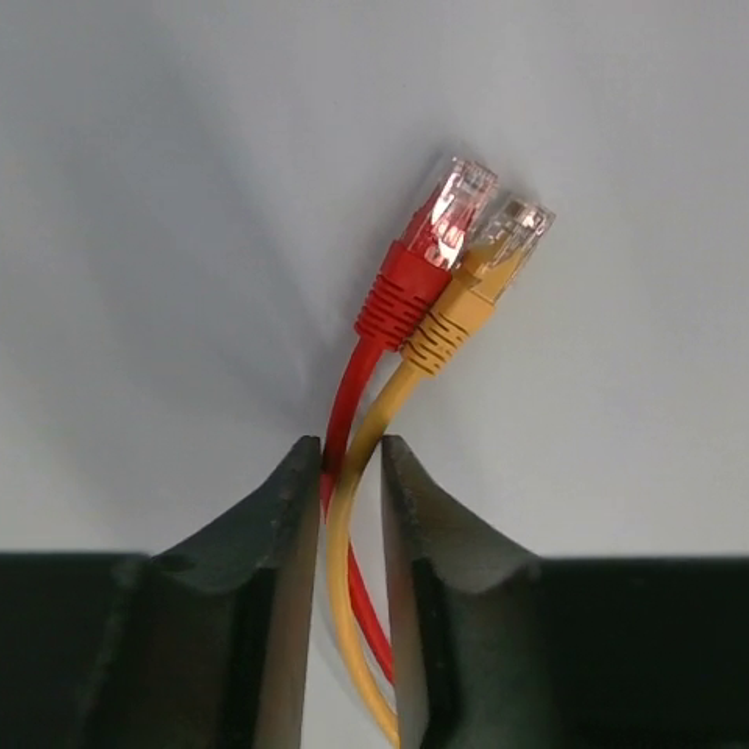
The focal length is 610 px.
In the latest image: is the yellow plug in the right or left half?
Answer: right
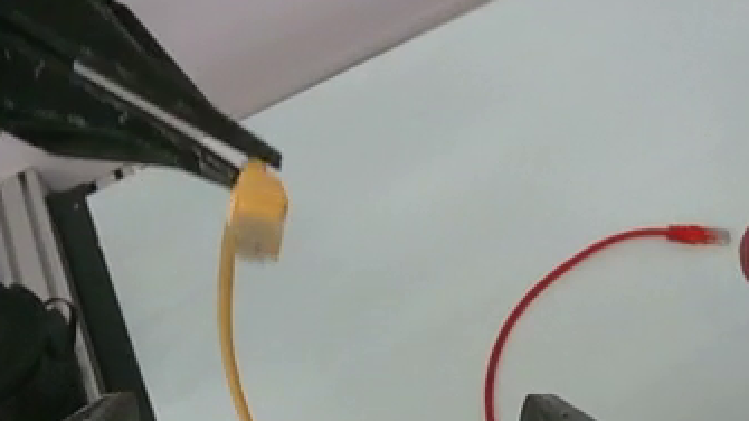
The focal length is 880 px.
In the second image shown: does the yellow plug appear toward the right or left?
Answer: left
